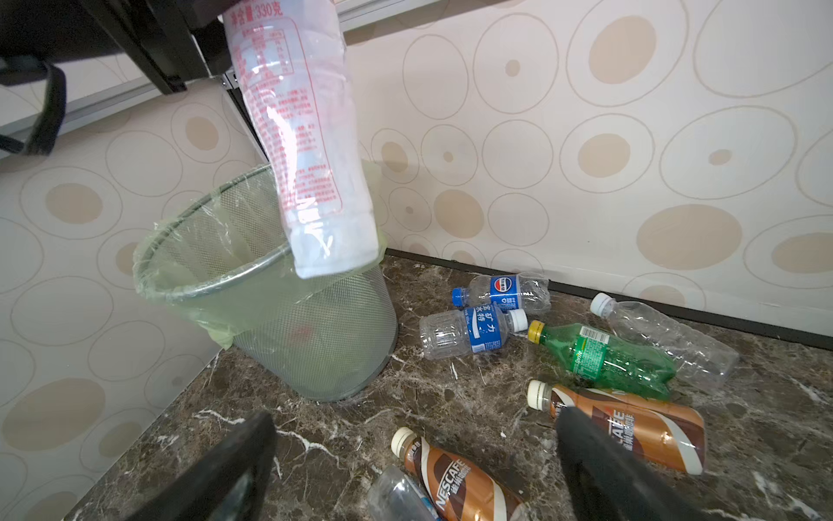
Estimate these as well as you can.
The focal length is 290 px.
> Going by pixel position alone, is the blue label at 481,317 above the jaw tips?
Yes.
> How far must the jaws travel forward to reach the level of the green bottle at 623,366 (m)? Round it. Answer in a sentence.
The remaining forward travel before the fingers are even with the green bottle at 623,366 is 0.19m.
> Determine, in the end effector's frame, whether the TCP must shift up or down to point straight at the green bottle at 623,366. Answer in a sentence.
In the gripper frame, the vertical direction toward the green bottle at 623,366 is down.
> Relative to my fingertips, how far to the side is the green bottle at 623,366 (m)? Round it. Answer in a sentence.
Centering the tool tip on the green bottle at 623,366 calls for a sideways translation of 0.25m right.
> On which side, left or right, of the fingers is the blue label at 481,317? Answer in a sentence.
Horizontally, the blue label at 481,317 is offset from the gripper to the right.
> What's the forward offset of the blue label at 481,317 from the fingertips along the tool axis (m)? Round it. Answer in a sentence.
Depth-wise, along the approach, the blue label at 481,317 lies in front of the fingers by 0.28m.
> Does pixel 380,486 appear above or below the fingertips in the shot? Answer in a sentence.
In the shot, pixel 380,486 is below the fingertips.
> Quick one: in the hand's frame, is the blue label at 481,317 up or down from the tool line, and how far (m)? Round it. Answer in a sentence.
The TCP, moving up or down in the tool frame to center on the blue label at 481,317, needs to go 0.18m down.
